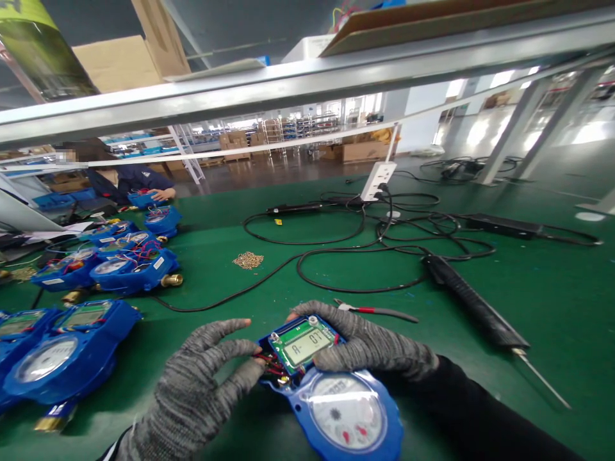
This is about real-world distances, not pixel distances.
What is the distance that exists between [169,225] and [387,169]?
0.76 m

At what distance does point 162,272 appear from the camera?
1.323 feet

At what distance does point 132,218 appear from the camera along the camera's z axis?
0.95 meters

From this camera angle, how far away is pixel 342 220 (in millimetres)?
709

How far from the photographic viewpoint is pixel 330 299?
1.319ft

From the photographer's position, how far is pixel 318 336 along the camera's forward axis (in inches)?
9.33

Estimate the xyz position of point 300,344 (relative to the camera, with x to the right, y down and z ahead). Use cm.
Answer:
(-0.9, 17.0, 22.8)

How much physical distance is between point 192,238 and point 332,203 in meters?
0.57

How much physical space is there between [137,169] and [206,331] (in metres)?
1.45

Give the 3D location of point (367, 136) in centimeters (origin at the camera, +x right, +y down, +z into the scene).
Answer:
(138.7, -299.9, 515.3)

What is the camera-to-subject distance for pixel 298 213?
771 millimetres

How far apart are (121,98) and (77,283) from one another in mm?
530

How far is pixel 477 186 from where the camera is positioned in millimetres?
991

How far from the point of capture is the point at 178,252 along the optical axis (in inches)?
22.77

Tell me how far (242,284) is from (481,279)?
1.575ft

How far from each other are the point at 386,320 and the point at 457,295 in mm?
132

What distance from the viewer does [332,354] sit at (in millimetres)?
207

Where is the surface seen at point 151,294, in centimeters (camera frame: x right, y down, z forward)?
(-37.3, 20.3, 41.2)
